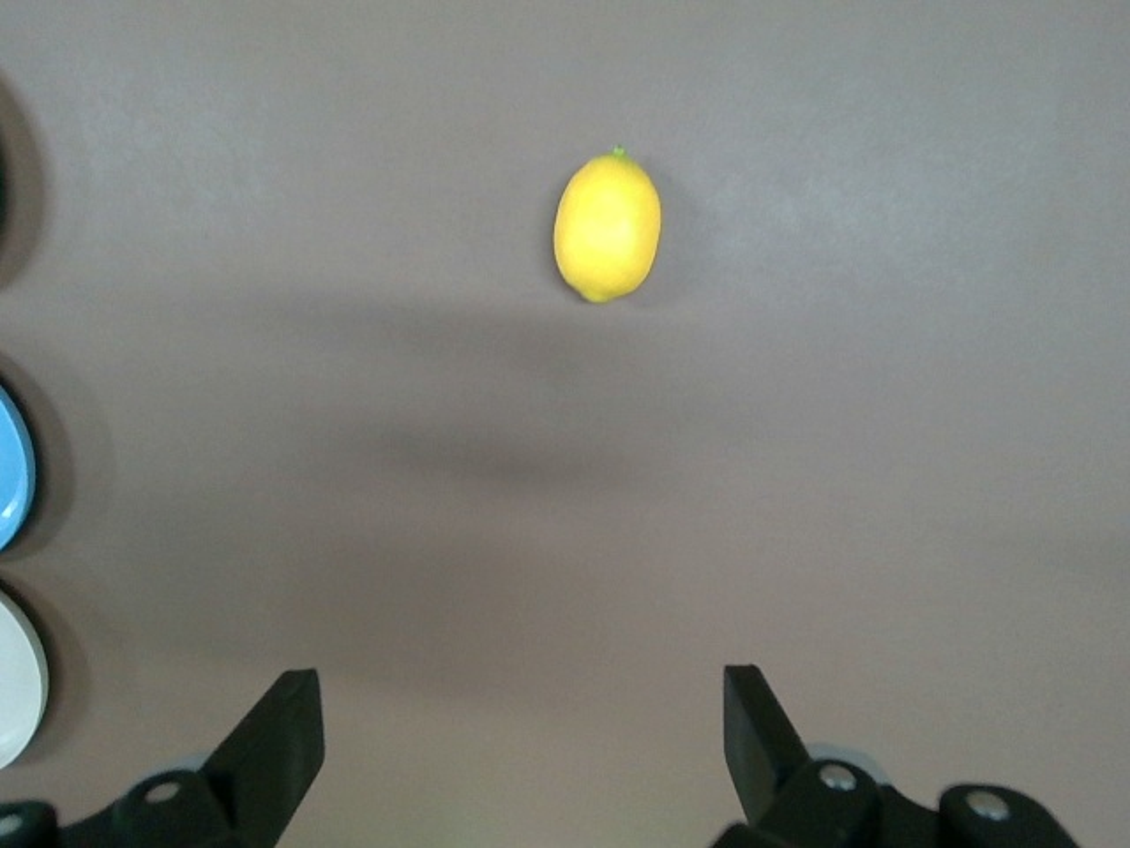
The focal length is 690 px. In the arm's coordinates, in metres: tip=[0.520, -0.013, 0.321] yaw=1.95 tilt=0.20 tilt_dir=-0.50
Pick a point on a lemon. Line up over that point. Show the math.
Lemon: at (606, 227)
Going straight down, the gripper lands at: (619, 403)
Gap right in the picture ~ -0.005 m
Gap up in the picture ~ 0.115 m
Picture right, in the arm's axes = (cos(yaw), sin(yaw)) = (cos(1.95), sin(1.95)) = (-0.370, 0.929)
Picture up, in the arm's axes = (-sin(yaw), cos(yaw)) = (-0.929, -0.370)
Move = gap right * picture right + gap up * picture up = -0.005 * (-0.370, 0.929) + 0.115 * (-0.929, -0.370) = (-0.105, -0.047) m
New position = tip + move = (0.520, -0.013) + (-0.105, -0.047) = (0.415, -0.060) m
Length of the move = sqrt((-0.105)**2 + (-0.047)**2) = 0.115 m
Already lined up (within 0.02 m)? 0.115 >= 0.02, so no
